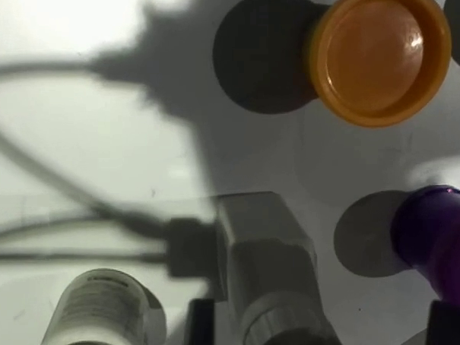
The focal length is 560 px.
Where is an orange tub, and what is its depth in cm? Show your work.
Pixel: (379, 55)
Edges: (331, 5), (428, 102)
Size in the image = sqrt((428 - 331)^2 + (102 - 5)^2) = 137 px
Real size: about 5.1 cm
Distance = focal length * real size / size in the image = 560 * 5.1 / 137 = 20.8 cm
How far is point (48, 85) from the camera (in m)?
0.25
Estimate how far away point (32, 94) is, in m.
0.25
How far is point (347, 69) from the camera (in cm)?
20.8
